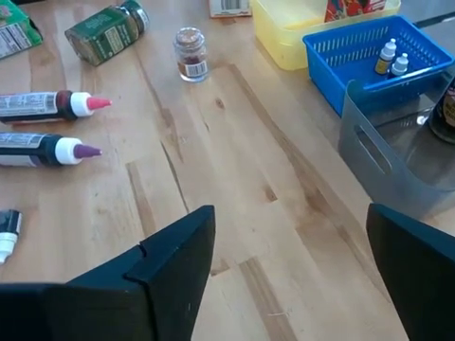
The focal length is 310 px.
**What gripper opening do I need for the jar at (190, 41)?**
0.037 m

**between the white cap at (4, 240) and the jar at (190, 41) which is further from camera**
the jar

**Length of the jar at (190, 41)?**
0.066 m

